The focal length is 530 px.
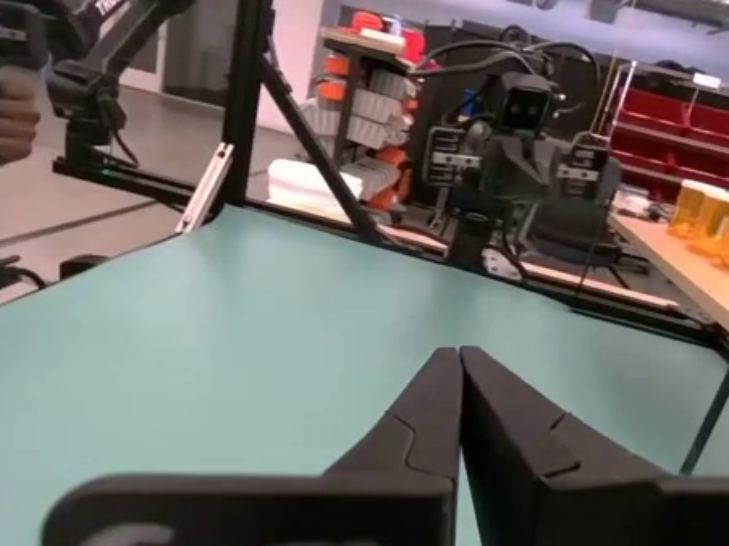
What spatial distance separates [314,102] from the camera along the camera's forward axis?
2.792 m

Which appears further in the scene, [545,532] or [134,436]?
[134,436]

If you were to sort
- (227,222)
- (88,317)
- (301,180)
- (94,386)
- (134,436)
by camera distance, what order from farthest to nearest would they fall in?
(301,180) → (227,222) → (88,317) → (94,386) → (134,436)

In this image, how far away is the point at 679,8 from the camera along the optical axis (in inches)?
158.66

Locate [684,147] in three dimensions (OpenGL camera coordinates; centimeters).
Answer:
(233.5, 91.5, -360.3)

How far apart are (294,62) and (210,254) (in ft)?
14.316

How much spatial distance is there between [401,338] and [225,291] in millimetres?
184

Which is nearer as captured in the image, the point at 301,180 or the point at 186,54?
the point at 301,180

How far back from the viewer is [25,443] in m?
0.306

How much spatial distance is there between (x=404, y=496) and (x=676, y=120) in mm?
4352

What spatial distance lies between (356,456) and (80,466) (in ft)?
0.965

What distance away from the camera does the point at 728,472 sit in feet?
1.335

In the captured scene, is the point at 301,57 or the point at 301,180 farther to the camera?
the point at 301,57

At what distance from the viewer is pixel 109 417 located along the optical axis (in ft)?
1.110

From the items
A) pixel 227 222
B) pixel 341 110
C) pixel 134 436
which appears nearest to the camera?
pixel 134 436

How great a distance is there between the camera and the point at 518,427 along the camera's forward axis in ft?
0.222

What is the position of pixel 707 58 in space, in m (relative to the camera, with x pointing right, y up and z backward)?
(2.826, 1.769, -4.052)

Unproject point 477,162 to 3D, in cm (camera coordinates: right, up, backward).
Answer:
(11.5, 11.2, -51.9)

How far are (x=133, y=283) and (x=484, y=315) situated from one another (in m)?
0.382

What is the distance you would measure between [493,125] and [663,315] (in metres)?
0.413

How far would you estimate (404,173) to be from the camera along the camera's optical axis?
3.550m

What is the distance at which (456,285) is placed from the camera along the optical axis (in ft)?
2.307

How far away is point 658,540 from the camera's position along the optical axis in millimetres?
34
